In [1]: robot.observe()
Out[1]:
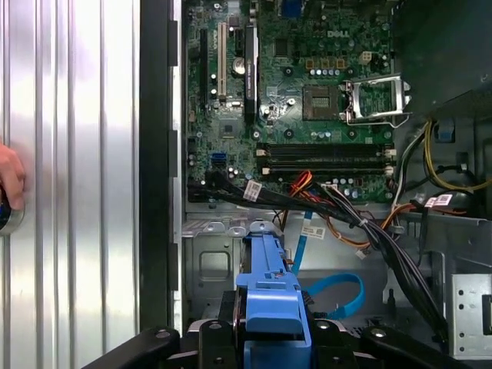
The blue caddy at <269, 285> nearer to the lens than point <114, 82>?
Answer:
Yep.
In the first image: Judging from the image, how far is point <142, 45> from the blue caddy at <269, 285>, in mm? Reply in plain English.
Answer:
Best guess: 173 millimeters.
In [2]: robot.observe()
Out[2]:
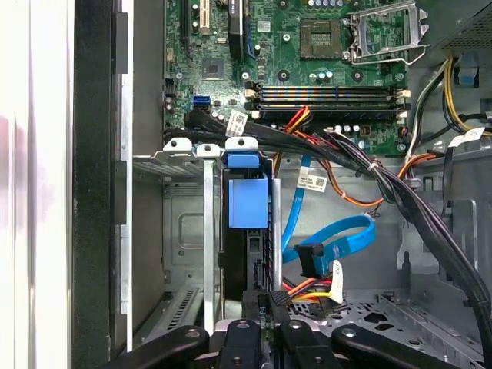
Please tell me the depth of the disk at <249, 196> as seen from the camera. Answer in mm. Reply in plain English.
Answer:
Its depth is about 165 millimeters.
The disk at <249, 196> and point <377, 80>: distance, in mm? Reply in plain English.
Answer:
I get 228 millimeters.
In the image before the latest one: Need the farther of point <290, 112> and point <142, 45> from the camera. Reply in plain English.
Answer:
Point <290, 112> is the more distant one.
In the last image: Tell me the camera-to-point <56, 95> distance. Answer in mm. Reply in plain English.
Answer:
Point <56, 95> sits about 325 millimeters away.
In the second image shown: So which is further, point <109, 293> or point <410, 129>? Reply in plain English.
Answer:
It's point <410, 129>.
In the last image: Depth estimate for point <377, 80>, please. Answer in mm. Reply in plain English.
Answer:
Estimated at 310 millimeters.
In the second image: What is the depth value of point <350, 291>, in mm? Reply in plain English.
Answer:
Maybe 320 millimeters.
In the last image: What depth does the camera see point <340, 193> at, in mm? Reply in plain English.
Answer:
About 299 millimeters.
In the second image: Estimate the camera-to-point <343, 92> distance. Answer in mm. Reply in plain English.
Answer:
Approximately 303 millimeters.
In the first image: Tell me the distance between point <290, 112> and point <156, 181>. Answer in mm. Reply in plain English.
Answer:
They're about 215 millimeters apart.
